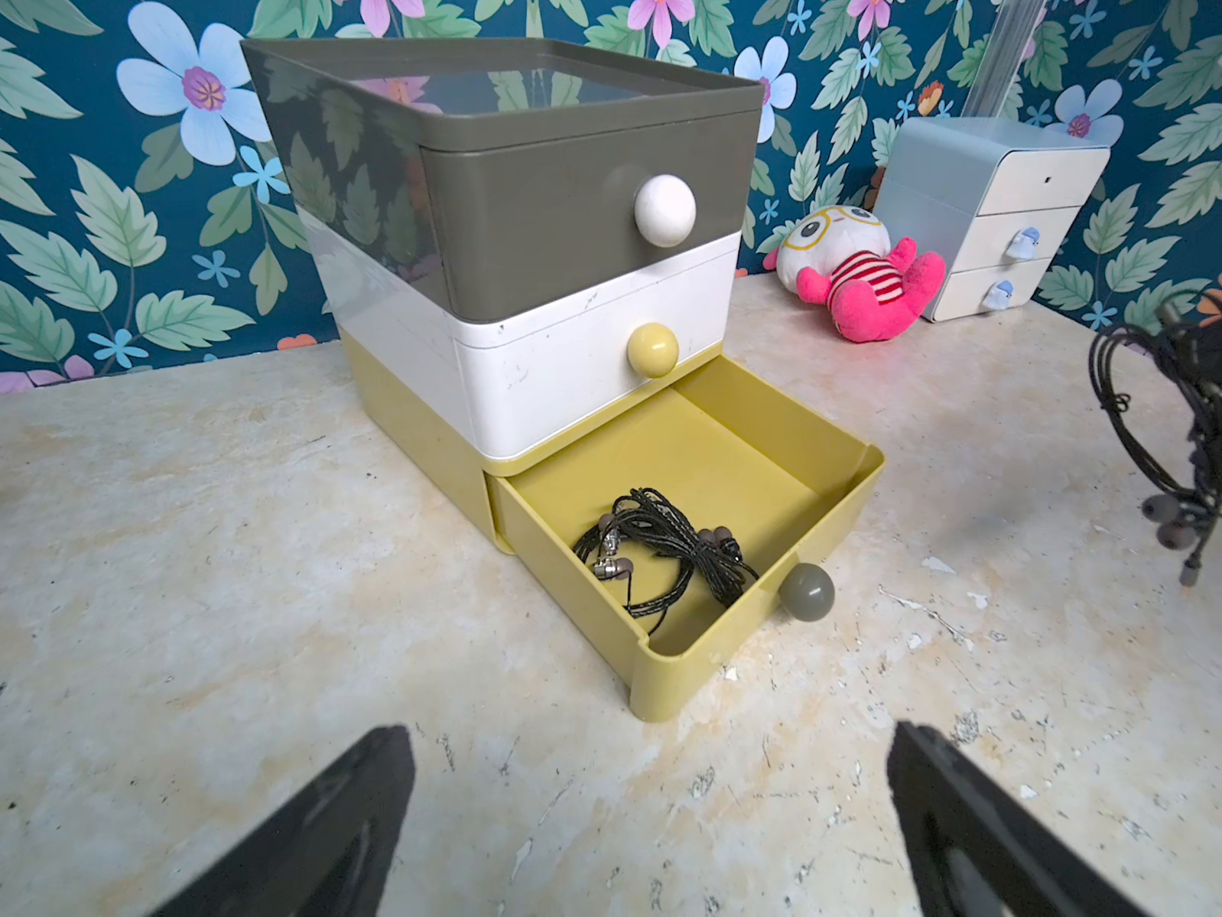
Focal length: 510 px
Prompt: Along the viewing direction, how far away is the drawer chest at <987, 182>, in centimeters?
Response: 48.5

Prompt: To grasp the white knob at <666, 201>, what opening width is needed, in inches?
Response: 1.1

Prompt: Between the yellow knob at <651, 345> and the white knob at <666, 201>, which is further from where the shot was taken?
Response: yellow knob

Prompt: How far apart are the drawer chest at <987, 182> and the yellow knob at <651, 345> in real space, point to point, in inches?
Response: 16.6

